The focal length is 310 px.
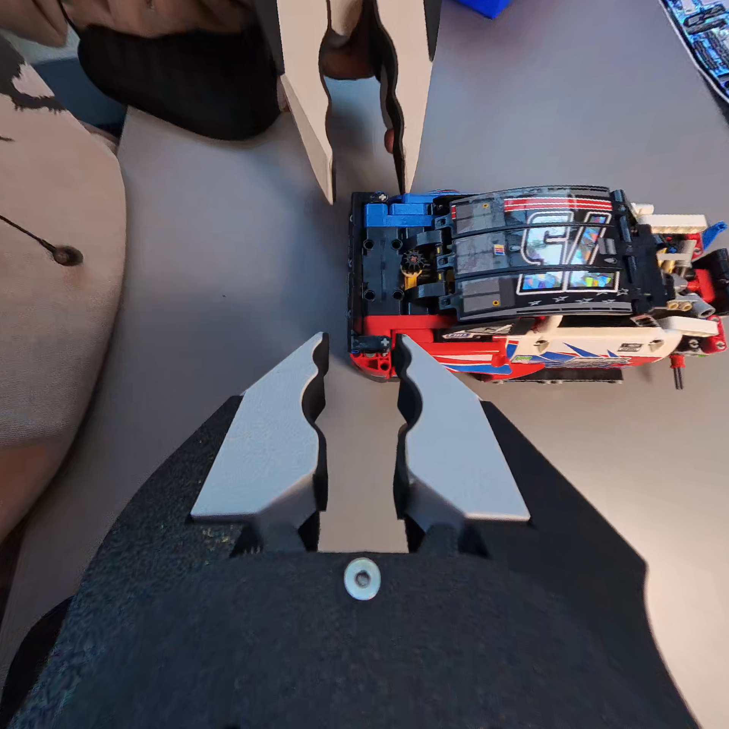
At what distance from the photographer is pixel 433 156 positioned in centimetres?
25.1

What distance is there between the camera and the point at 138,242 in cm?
23.6

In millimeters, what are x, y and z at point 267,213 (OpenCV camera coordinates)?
(-77, -119, 241)

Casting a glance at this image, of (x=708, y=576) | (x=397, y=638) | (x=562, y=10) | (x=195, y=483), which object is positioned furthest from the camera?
(x=562, y=10)

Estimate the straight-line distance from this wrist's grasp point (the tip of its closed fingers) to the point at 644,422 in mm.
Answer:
204

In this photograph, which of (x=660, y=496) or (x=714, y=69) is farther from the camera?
(x=714, y=69)

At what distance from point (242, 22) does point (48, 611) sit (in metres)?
0.425

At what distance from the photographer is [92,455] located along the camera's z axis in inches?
8.04

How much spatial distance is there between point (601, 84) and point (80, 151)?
1.365 ft

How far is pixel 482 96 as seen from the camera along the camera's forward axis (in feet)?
0.863

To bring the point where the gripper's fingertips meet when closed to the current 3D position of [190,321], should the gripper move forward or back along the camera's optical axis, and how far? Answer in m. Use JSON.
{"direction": "forward", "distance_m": 0.071}

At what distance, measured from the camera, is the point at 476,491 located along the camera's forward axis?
67 mm

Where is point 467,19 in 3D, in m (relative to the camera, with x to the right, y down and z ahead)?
(0.094, -0.315, 0.280)

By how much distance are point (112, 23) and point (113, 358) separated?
27.3 cm

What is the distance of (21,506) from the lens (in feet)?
0.600

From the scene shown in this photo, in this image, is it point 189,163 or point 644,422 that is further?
point 189,163

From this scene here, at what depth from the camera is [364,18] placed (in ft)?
0.611

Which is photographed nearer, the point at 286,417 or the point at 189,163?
the point at 286,417

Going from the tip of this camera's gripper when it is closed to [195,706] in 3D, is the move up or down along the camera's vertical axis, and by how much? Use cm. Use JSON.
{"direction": "down", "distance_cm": 5.7}

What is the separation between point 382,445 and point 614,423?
0.158 meters

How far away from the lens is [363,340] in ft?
0.538

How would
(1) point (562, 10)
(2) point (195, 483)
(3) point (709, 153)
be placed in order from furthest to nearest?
(1) point (562, 10)
(3) point (709, 153)
(2) point (195, 483)

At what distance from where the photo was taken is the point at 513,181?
0.246 m

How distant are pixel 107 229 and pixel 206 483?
247 mm

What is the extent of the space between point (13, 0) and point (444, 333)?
40.8cm

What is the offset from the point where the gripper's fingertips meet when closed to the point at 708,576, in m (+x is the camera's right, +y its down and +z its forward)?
(0.211, 0.144, 0.035)

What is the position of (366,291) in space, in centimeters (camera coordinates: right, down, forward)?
(0.1, -4.2, 17.6)
